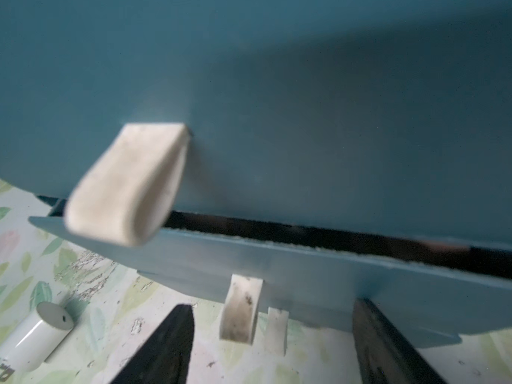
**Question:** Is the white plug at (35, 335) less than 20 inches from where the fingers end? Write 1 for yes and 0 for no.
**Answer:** 1

